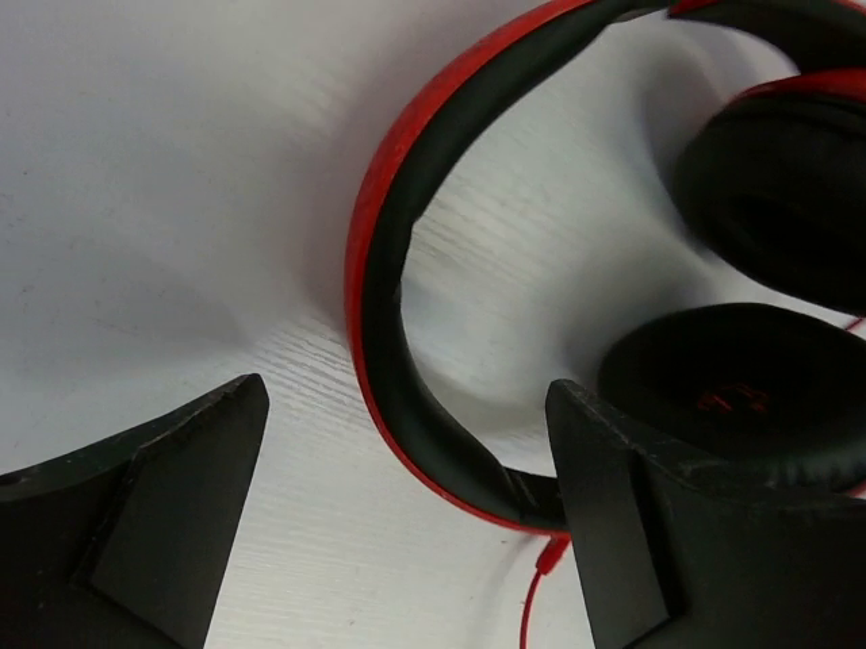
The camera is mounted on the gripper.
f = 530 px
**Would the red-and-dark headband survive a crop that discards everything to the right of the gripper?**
no

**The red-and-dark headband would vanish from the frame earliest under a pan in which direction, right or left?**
left

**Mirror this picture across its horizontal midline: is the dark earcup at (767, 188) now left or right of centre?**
right

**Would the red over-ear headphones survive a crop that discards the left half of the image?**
yes

